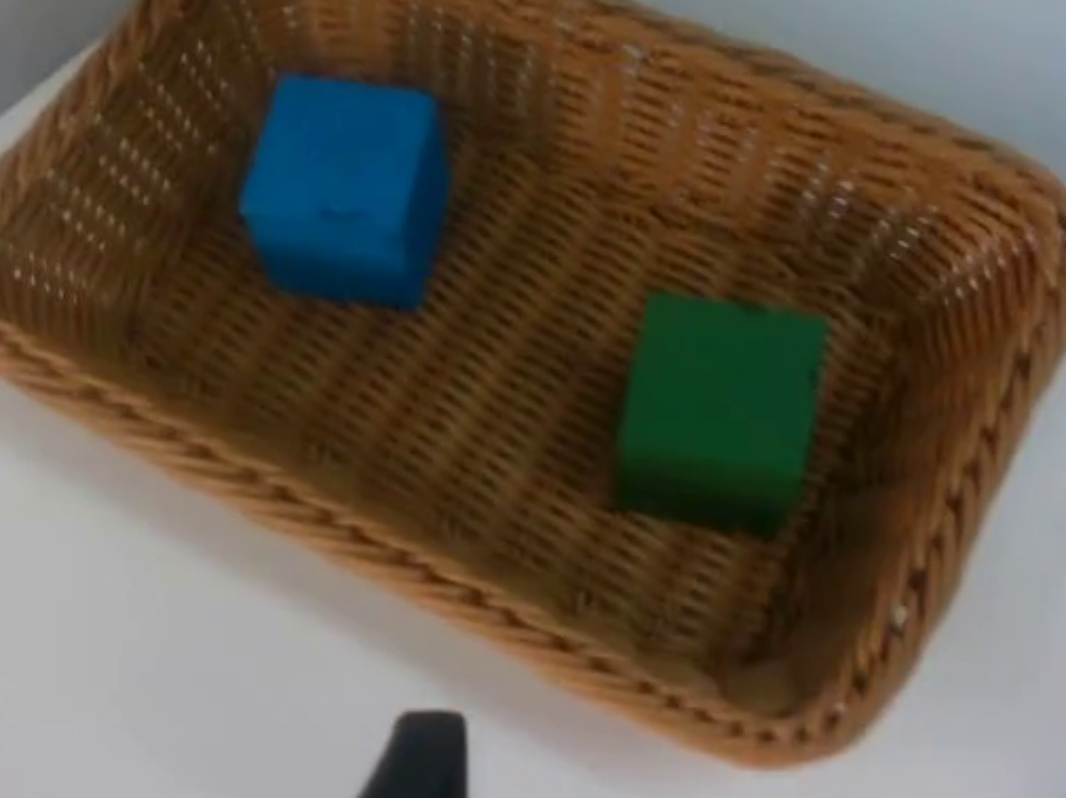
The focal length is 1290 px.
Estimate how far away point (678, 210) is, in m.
0.43
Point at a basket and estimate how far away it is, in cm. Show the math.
Location: (62, 317)
Edges: (63, 89), (987, 510)
Size in pixels = sqrt((987 - 63)^2 + (510 - 89)^2) = 1015 px
Real size ≈ 29.4 cm
Depth = focal length * real size / size in pixels = 1290 * 29.4 / 1015 = 37.4 cm
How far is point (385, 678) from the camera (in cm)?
39.0
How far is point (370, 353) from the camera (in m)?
0.42
